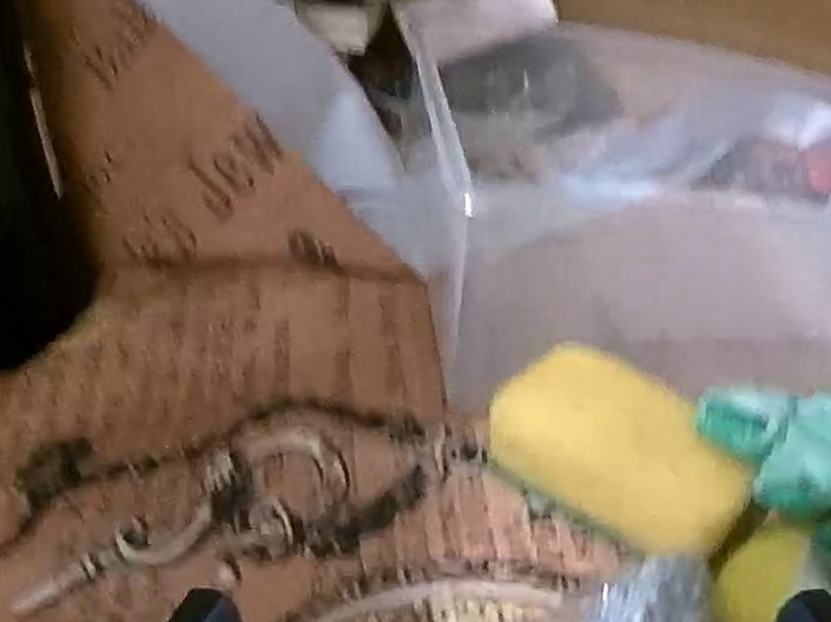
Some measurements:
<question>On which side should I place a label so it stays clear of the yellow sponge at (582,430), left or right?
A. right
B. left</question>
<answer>B.</answer>
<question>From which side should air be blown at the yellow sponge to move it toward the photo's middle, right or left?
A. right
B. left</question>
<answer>A.</answer>
